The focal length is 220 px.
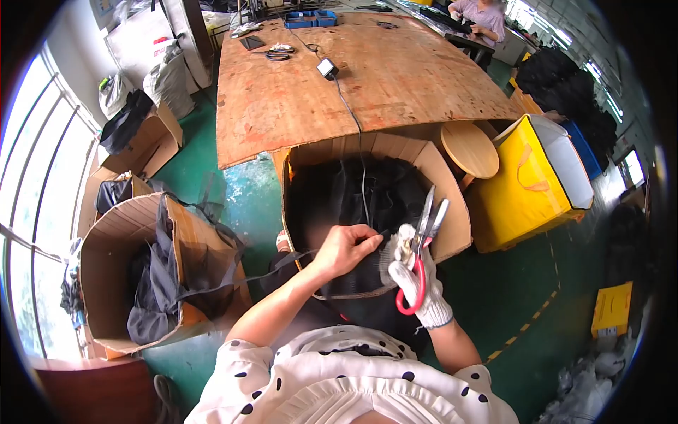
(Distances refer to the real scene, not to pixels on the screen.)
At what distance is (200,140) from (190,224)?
1199 mm

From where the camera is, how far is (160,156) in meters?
1.30

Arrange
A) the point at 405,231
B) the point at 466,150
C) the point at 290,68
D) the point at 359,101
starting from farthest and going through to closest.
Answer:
1. the point at 466,150
2. the point at 290,68
3. the point at 359,101
4. the point at 405,231

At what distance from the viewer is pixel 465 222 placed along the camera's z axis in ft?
1.91

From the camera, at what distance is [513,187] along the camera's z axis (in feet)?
2.32

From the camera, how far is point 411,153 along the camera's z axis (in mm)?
764

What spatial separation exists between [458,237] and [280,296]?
0.58 meters

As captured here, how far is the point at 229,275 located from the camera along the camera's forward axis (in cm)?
44.3

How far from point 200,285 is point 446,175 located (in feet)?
2.65

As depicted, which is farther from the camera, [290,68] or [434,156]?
[434,156]

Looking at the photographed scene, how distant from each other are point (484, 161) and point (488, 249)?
1.952 feet

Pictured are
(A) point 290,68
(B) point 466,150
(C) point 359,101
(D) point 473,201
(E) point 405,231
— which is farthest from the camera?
(D) point 473,201

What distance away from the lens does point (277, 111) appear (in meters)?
0.51

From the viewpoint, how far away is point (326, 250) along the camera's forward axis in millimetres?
328

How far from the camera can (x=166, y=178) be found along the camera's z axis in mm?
1191

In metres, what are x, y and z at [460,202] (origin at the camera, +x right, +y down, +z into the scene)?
(0.415, -0.043, 0.609)

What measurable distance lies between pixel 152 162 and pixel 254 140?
149.5 cm

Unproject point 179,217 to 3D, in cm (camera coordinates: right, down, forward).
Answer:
(-46.8, 0.2, 55.9)

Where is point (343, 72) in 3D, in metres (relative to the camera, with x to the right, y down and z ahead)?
(0.040, -0.465, 0.590)

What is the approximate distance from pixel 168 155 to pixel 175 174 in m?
0.26

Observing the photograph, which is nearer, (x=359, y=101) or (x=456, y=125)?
(x=359, y=101)

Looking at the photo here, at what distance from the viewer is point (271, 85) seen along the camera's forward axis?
55.3 centimetres
